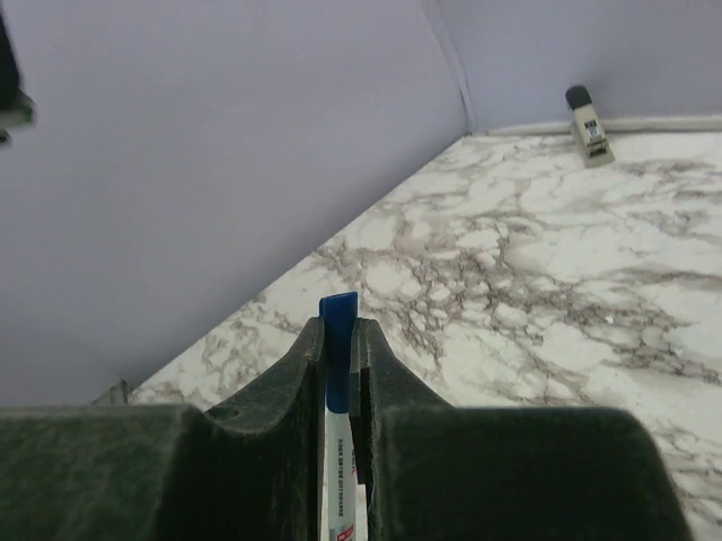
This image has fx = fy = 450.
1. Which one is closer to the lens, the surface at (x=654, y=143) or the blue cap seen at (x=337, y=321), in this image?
The blue cap seen at (x=337, y=321) is closer.
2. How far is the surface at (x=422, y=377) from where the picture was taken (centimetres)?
The surface at (x=422, y=377) sits about 40.1 centimetres away.
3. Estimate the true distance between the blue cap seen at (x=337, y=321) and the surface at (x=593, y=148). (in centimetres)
approx 52.3 centimetres
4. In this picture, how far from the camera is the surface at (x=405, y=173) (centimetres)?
81.2 centimetres.
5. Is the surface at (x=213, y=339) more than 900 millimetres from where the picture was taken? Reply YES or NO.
NO.
